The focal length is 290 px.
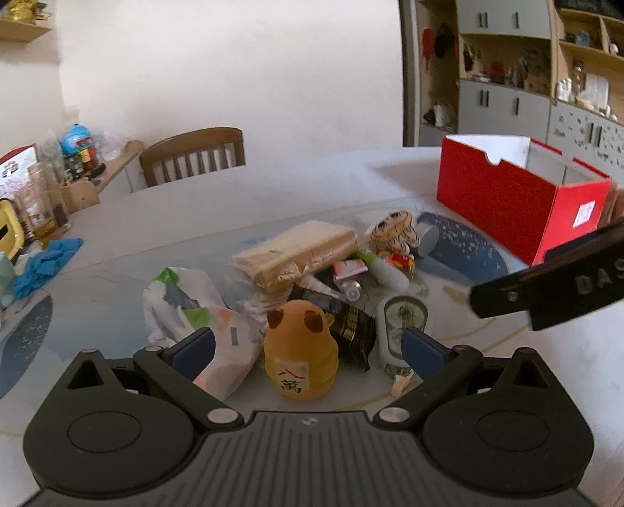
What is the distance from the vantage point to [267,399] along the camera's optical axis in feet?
0.629

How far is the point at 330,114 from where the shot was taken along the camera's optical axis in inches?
48.86

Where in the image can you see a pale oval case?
[397, 331]

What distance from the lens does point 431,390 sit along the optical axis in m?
0.068

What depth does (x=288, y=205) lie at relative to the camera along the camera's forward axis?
0.448 m

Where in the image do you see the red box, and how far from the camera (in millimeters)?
[506, 206], 299 millimeters

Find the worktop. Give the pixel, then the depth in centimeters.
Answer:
(273, 187), 51.3 centimeters

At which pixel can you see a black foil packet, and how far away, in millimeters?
(350,332), 209 millimeters

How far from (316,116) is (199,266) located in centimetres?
112.6

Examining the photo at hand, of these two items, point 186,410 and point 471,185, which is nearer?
point 186,410

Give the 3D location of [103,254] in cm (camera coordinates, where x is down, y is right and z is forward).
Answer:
(-0.8, -32.5, 37.9)

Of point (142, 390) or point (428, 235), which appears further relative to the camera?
point (428, 235)

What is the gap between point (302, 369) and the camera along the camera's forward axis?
0.159 meters

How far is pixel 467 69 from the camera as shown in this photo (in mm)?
1942

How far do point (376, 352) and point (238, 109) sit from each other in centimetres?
120.2

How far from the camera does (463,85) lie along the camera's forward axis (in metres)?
2.004

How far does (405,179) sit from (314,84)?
0.909 metres

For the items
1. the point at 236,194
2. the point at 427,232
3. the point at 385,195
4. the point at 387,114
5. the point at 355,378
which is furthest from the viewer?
the point at 387,114

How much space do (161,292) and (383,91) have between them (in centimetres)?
141.8

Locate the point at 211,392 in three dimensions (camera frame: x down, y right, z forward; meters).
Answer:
(0.089, -0.065, 0.174)

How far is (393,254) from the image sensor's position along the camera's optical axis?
297 millimetres
